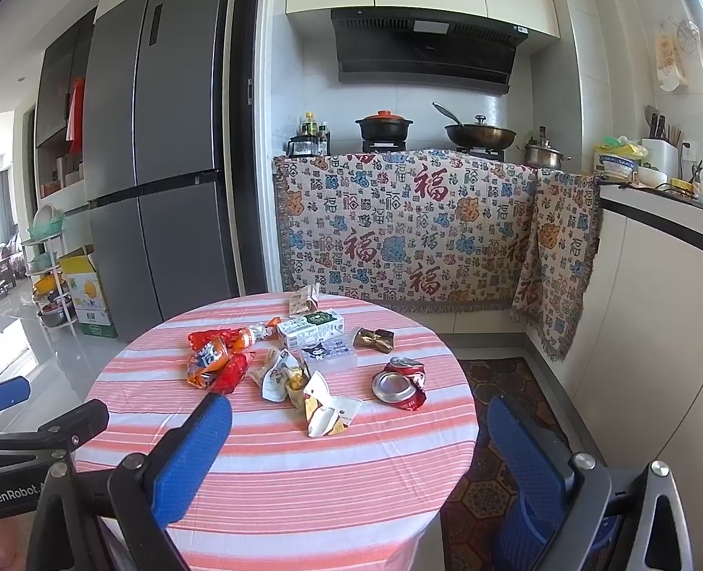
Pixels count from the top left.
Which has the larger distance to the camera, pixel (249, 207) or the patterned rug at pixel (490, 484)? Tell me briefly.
Pixel (249, 207) is further.
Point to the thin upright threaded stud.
This photo doesn't show any thin upright threaded stud.
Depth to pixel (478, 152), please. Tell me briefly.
I'd estimate 1167 millimeters.
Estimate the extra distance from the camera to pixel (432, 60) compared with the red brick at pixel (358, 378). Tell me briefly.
I can't see the red brick here.
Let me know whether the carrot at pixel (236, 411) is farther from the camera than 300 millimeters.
No carrot in view, so I can't say.
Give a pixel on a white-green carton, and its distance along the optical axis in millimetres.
(311, 330), 534 millimeters
